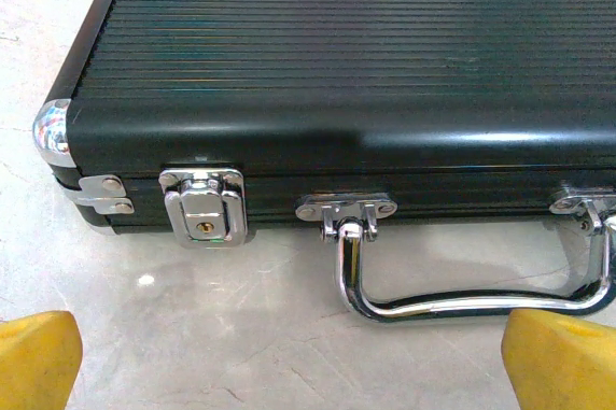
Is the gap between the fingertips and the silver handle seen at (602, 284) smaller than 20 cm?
Yes.
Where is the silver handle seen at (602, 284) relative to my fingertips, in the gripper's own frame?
11.2 cm to the right, 2.8 cm down, 4.8 cm forward.
